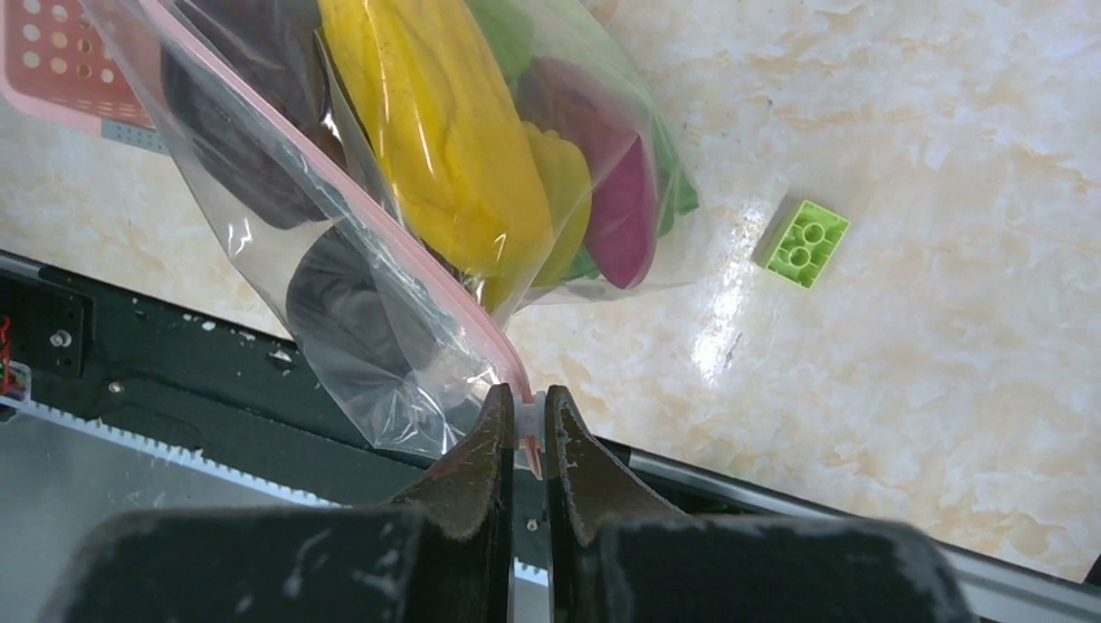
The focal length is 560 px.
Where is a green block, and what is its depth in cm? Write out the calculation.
Location: (812, 232)
Endpoints: (785, 277), (825, 208)
Size in the image = sqrt((825 - 785)^2 + (277 - 208)^2) = 80 px
Physical size ≈ 4.8 cm
Distance = focal length * physical size / size in the image = 560 * 4.8 / 80 = 33.6 cm
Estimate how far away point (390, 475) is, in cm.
43.0
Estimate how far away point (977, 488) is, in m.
0.382
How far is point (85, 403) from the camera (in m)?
0.454
